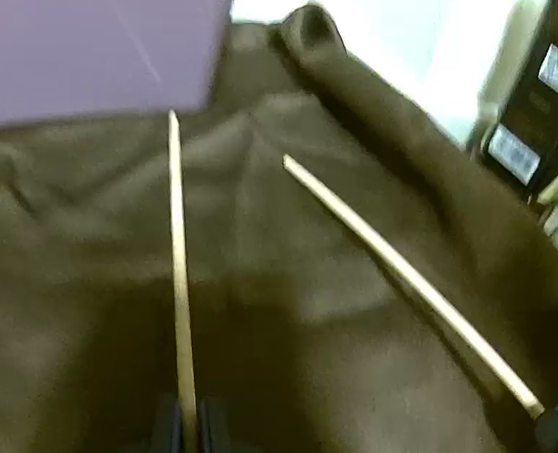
Prompt: which one is more distant the surface at [46, 331] or the surface at [235, 130]
Answer in a sentence.
Response: Looking at the surface at [46, 331] and the surface at [235, 130], the one further back is the surface at [235, 130].

Prompt: Is the surface at [446, 281] less than 10 cm away from where the picture was taken? Yes or no?
Response: No.

Prompt: is the camera less than 8.5 cm away from the surface at [23, 246]
Yes or no?
Response: No.

Prompt: how far away is the surface at [172, 51] from the camera in this shot
Tell me briefly.
Response: The depth of the surface at [172, 51] is 24.3 cm.

Prompt: What's the camera's distance to the surface at [205, 159]? Answer in a sentence.
Response: The picture puts the surface at [205, 159] at a depth of 23.9 cm.

Prompt: How far does the camera sit from the surface at [465, 191]? Tell me briefly.
Response: The surface at [465, 191] sits 23.3 cm from the camera.

